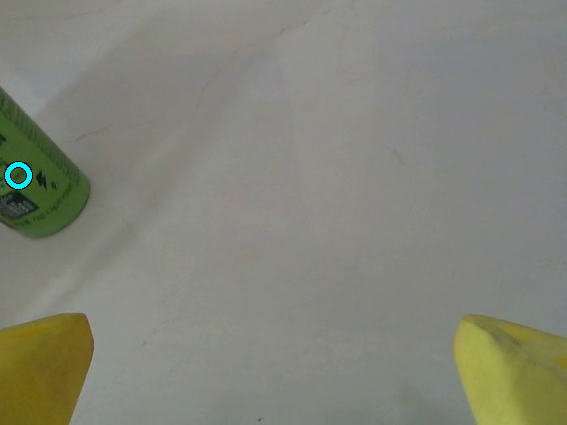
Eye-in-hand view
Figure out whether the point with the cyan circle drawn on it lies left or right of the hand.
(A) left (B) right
A
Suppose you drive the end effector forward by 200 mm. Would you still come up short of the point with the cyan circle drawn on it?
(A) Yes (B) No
B
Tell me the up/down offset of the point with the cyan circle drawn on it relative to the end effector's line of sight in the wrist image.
up: 6 mm
